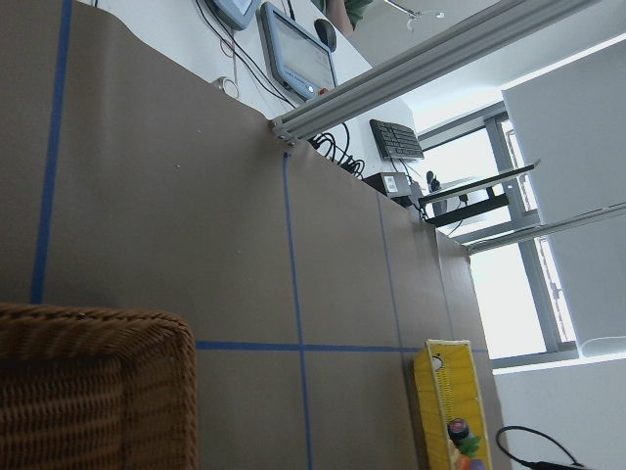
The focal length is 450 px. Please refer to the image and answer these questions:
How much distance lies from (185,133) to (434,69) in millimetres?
376

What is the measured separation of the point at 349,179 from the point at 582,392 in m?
2.160

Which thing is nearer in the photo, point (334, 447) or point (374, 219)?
point (334, 447)

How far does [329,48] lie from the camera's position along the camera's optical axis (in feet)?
4.598

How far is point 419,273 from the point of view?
4.079 ft

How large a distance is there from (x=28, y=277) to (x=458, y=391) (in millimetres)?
1076

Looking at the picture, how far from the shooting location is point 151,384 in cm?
43.4

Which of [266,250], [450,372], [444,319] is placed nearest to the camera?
[266,250]

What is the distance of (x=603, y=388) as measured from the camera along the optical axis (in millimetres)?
2369

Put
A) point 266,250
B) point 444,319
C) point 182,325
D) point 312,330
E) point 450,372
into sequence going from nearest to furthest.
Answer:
point 182,325 < point 266,250 < point 312,330 < point 450,372 < point 444,319

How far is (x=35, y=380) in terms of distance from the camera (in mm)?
374

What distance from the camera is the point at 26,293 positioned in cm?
39.9

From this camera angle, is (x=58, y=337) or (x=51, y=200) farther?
(x=51, y=200)

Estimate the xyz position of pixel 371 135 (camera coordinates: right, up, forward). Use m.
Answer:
(0.197, 0.343, 1.537)

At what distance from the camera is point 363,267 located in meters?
0.967

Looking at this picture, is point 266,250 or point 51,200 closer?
point 51,200

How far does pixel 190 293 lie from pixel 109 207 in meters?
0.139

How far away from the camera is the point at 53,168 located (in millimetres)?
451

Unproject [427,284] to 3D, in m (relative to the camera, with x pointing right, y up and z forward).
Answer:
(0.324, -0.134, 1.280)

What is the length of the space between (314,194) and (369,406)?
0.411 meters

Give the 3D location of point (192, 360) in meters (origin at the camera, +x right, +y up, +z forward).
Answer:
(-0.117, -0.120, 0.441)

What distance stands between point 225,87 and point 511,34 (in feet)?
1.582

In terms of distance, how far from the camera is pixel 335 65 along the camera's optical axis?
142.4cm
